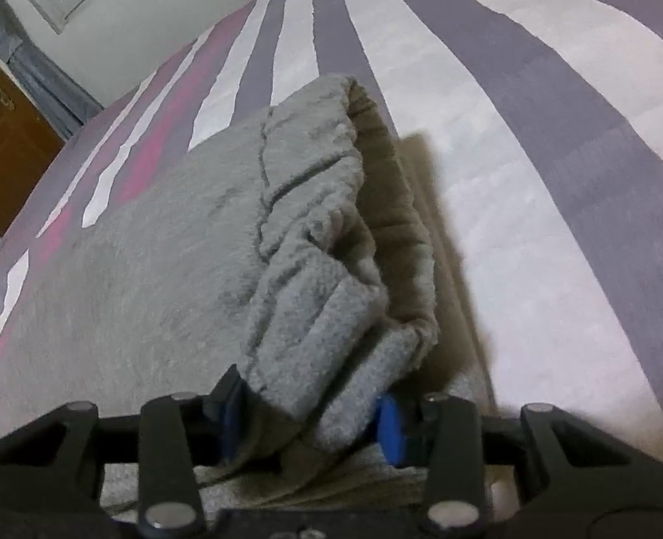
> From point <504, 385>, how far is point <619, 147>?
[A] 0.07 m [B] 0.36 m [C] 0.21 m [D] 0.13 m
[D]
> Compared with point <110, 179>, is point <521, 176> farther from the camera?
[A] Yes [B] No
[B]
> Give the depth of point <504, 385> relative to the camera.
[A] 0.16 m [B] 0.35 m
[A]
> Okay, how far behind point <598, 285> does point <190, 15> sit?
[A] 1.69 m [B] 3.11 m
[A]
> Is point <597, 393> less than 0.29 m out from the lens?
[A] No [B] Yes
[B]
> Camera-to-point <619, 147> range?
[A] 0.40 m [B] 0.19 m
[B]
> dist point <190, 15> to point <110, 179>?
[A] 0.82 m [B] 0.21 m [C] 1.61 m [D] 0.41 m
[C]
